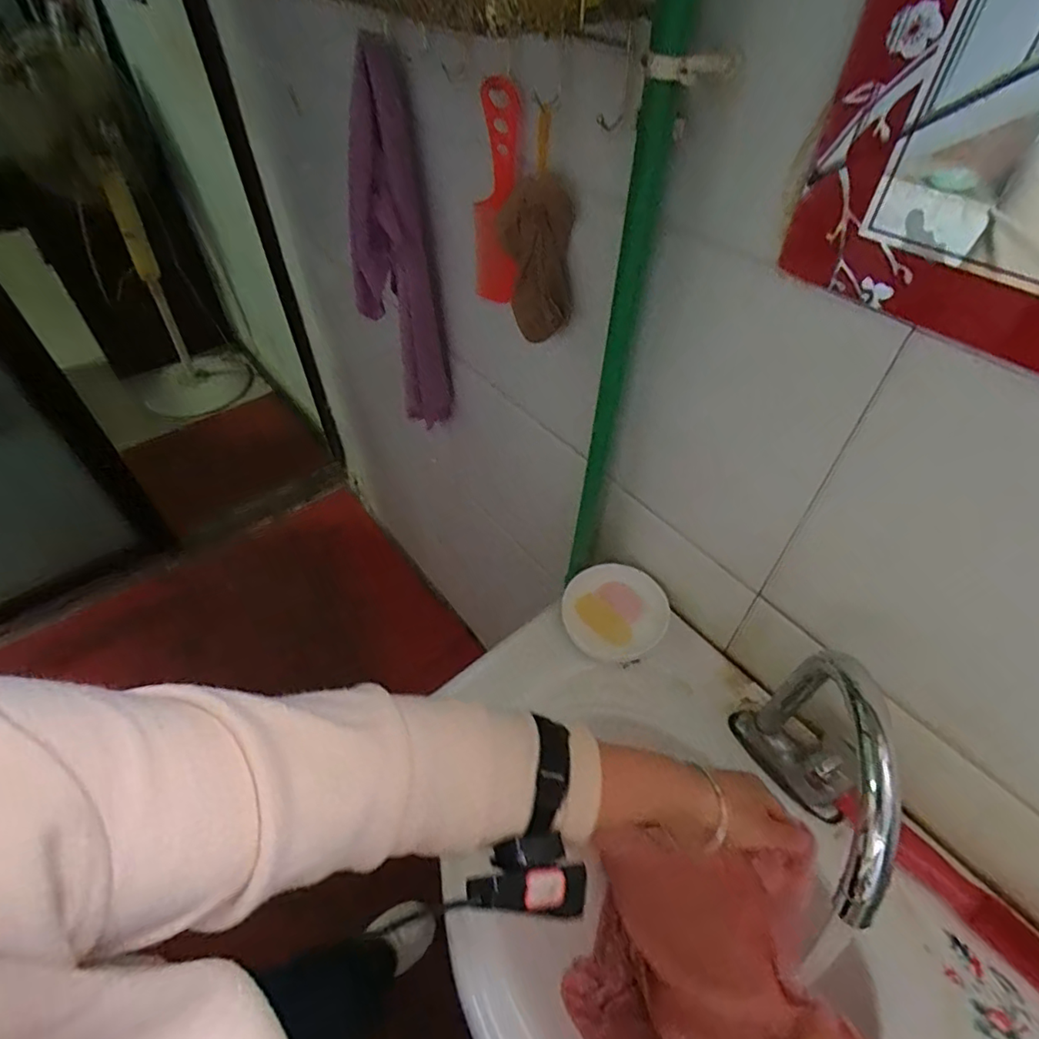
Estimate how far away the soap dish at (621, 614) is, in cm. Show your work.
Edge pixels: (560, 614), (670, 614)
Real span ≈ 13.5 cm
Span in the image = 670 - 560 = 110 px
Focal length ≈ 560 px
Distance from the camera = focal length · real span / span in the image = 560 · 13.5 / 110 = 68.7 cm
